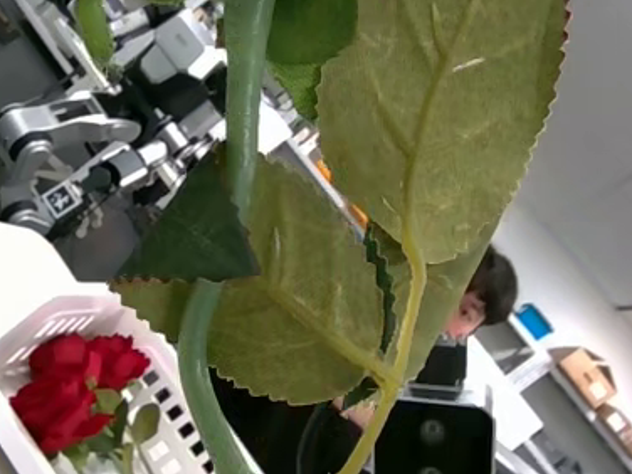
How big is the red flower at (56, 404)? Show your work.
Real size ≈ 6.6 cm
Opposite edges: (40, 379), (80, 439)
Apparent size = √((80 - 40)² + (439 - 379)²) = 72 px
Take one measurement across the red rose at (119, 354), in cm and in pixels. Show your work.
Real size ≈ 5.7 cm
Opposite edges: (116, 335), (125, 385)
Apparent size = √((125 - 116)² + (385 - 335)²) = 51 px
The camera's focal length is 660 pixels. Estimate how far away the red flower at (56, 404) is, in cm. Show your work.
Distance from the camera = focal length × real size / apparent size = 660 × 6.6 / 72 = 60.5 cm
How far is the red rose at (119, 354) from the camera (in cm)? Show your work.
Distance from the camera = focal length × real size / apparent size = 660 × 5.7 / 51 = 73.8 cm
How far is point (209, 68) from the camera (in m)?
2.216
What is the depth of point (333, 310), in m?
0.110
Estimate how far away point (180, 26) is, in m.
2.197
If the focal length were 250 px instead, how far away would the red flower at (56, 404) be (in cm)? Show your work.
Distance from the camera = focal length × real size / apparent size = 250 × 6.6 / 72 = 22.9 cm
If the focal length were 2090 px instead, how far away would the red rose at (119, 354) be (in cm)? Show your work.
Distance from the camera = focal length × real size / apparent size = 2090 × 5.7 / 51 = 233.6 cm
